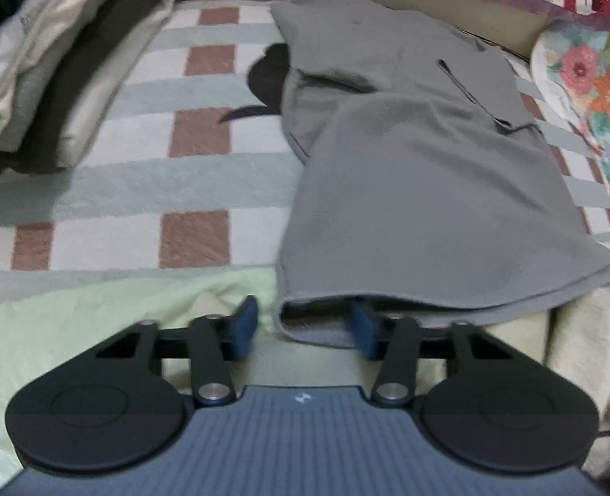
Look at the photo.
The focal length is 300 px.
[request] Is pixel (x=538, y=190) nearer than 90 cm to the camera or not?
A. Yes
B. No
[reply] A
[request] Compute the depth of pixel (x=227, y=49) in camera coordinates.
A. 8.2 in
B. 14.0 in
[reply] B
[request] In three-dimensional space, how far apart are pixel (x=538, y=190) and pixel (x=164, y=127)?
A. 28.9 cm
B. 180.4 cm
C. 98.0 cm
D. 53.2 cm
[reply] D
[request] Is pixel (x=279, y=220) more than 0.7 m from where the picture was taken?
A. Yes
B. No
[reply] B
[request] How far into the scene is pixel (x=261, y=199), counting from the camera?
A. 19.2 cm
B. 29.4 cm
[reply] B
